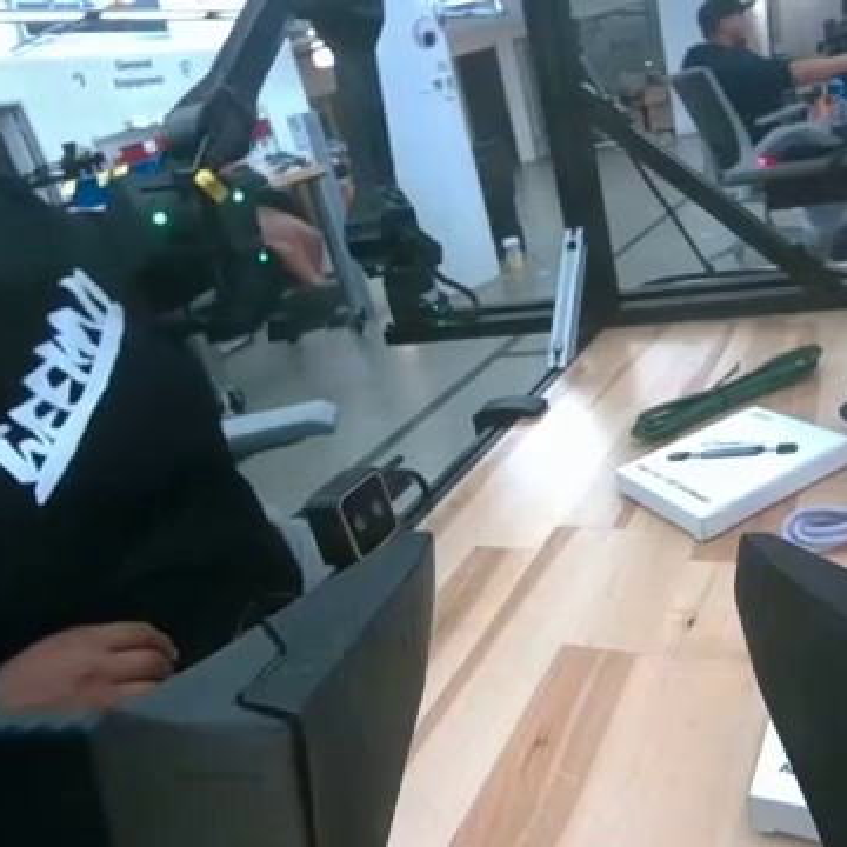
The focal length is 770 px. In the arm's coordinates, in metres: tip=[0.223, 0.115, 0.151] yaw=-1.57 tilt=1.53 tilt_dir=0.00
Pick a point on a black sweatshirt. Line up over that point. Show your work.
Black sweatshirt: pixel (8, 502)
Going straight down, the gripper lands: below the picture
Error right in the picture ≈ -0.305 m
Error up in the picture ≈ 0.268 m
Picture right, in the arm's axes = (cos(yaw), sin(yaw)) = (cos(-1.57), sin(-1.57)) = (0.001, -1.000)
Picture up, in the arm's axes = (-sin(yaw), cos(yaw)) = (1.000, 0.001)
Move = error right × picture right + error up × picture up = -0.305 × (0.001, -1.000) + 0.268 × (1.000, 0.001) = (0.268, 0.305) m
Goal = tip + move = (0.223, 0.115) + (0.268, 0.305) = (0.491, 0.420) m
Length of the move = √(0.268² + 0.305²) = 0.406 m
Lined up before the move (within 0.02 m)? 0.406 ≥ 0.02, so no
